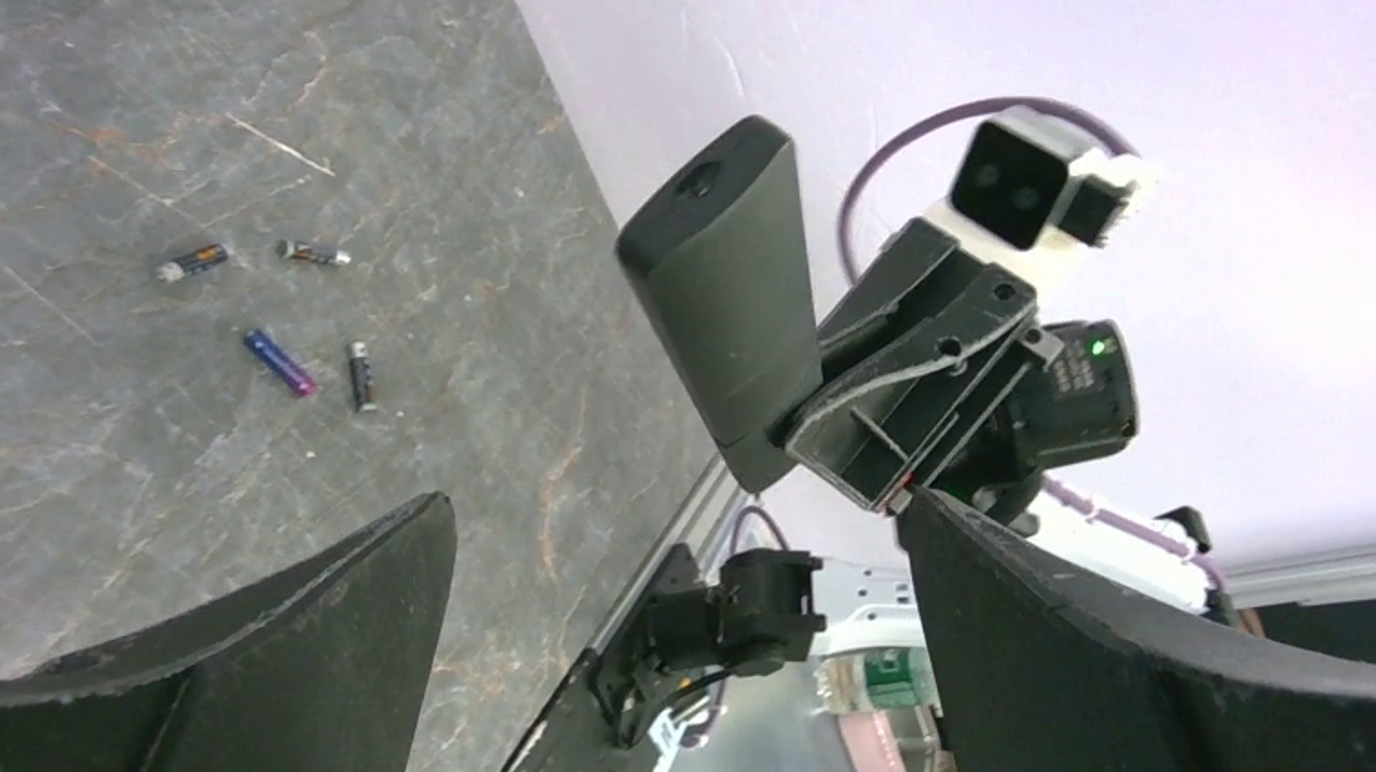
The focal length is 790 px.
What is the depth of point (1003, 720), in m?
0.103
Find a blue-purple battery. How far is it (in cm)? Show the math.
Position in the image: (256, 341)
Edge pixels: (248, 332), (311, 392)
Apparent size = √((311 - 248)² + (392 - 332)²) = 87 px
True size ≈ 4.4 cm
Distance = focal length × true size / apparent size = 790 × 4.4 / 87 = 40.0 cm
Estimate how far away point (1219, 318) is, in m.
0.707
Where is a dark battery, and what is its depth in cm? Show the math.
Position in the image: (209, 256)
Edge pixels: (157, 277), (227, 250)
Apparent size = √((227 - 157)² + (277 - 250)²) = 75 px
True size ≈ 3.7 cm
Distance = focal length × true size / apparent size = 790 × 3.7 / 75 = 39.0 cm
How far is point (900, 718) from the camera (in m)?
1.022
